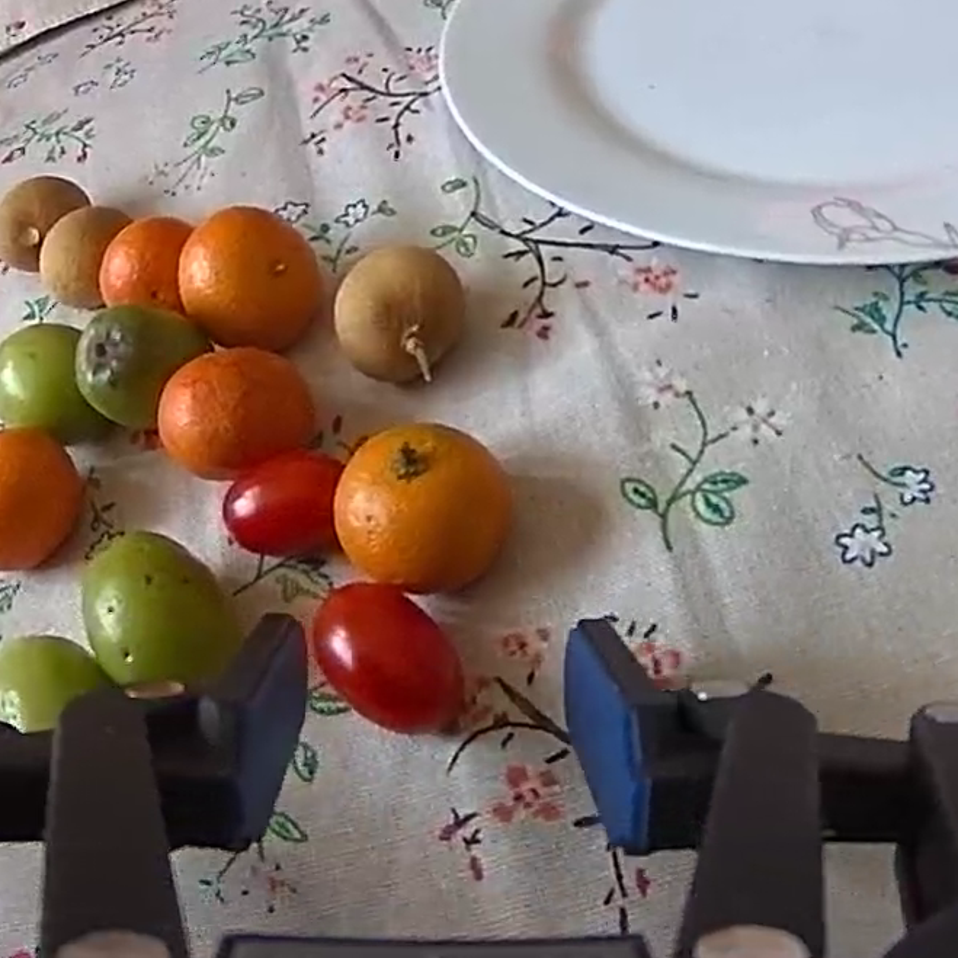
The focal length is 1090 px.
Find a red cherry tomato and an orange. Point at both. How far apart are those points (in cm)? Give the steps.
Red cherry tomato: pixel (384, 653), depth ≈ 17.8 cm
Orange: pixel (425, 496), depth ≈ 18.6 cm
Difference across the image ≈ 2.7 cm
Depth difference = 18.6 - 17.8 = 0.8 cm
Straight-line distance = √(difference across the image² + depth difference²) = √(2.7² + 0.8²) = 2.8 cm
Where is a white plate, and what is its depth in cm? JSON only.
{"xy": [772, 55], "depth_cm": 27.2}
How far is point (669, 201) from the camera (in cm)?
23.1
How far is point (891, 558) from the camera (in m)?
0.18
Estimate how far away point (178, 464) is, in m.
0.22
